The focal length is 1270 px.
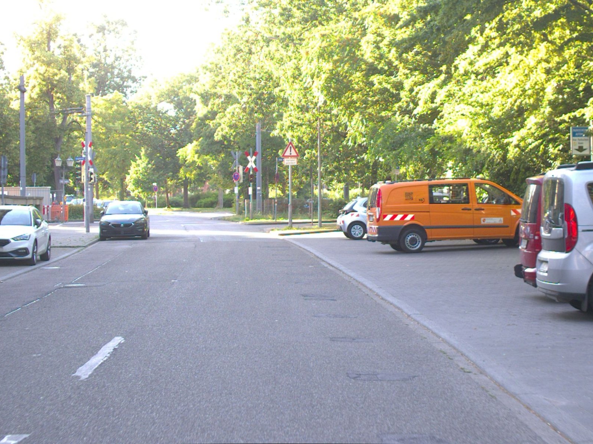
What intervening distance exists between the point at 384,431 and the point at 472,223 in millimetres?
26209

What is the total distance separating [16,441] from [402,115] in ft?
122

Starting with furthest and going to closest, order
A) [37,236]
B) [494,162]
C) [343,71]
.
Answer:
[343,71]
[494,162]
[37,236]

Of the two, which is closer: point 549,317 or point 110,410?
point 110,410

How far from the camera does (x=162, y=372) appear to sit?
36.3 ft

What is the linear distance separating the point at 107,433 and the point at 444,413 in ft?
8.03

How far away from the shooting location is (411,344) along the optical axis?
13.4 meters

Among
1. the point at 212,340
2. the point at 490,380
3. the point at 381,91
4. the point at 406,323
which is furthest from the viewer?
the point at 381,91

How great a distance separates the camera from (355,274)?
26155 millimetres

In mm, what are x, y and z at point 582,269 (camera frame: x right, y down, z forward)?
(3339, 546, 14879)

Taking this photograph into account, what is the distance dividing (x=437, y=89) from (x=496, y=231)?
6441 mm

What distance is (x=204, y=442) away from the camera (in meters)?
7.88

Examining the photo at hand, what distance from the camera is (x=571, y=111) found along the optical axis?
35.4 meters

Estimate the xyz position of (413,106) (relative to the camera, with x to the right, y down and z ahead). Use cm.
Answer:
(411, -404, 4480)

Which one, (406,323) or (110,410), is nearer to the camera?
(110,410)

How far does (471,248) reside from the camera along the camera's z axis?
111ft

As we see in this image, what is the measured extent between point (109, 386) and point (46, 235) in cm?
2077

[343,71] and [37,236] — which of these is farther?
[343,71]

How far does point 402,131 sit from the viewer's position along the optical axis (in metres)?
42.3

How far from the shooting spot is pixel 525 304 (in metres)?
17.6

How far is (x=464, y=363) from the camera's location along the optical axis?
39.3 feet

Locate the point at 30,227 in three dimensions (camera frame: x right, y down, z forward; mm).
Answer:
(-6349, 127, 30224)

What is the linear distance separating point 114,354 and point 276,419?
155 inches
